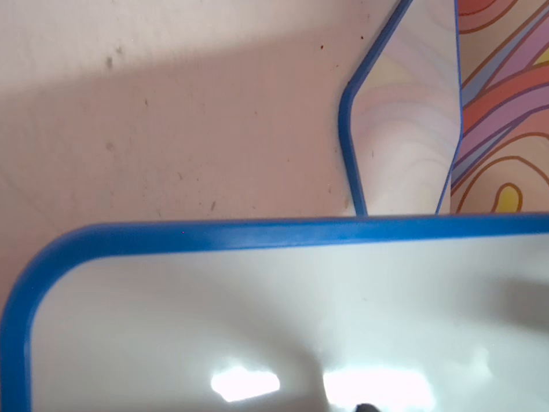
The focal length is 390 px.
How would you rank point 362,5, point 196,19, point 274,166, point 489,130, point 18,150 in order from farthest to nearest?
point 489,130 > point 362,5 > point 274,166 > point 196,19 > point 18,150

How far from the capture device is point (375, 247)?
0.371 ft

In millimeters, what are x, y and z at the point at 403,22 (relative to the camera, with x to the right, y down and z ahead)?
(89, -127, 329)

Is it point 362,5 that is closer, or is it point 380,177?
point 362,5

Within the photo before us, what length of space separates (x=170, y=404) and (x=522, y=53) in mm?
568

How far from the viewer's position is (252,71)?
16.3 cm

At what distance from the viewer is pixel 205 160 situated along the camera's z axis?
141mm

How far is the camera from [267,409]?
105 mm

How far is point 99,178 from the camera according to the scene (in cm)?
10.1

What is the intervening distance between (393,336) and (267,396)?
0.137 feet

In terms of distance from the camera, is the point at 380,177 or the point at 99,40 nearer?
the point at 99,40

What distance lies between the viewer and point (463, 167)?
23.03 inches

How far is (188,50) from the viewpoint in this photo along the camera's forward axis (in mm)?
129

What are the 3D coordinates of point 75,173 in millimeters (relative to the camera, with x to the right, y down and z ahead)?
(-53, -8, 94)

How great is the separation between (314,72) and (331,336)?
0.14m

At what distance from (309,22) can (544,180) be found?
448 millimetres

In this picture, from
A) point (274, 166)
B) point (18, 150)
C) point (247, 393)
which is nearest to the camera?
point (18, 150)

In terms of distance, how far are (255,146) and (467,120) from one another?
0.47 m

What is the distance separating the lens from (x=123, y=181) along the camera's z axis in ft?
0.35

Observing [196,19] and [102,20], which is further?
[196,19]

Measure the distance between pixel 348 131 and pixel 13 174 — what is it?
19.9cm

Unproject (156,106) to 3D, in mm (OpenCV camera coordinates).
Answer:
(-37, -29, 117)

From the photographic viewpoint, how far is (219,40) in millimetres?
144
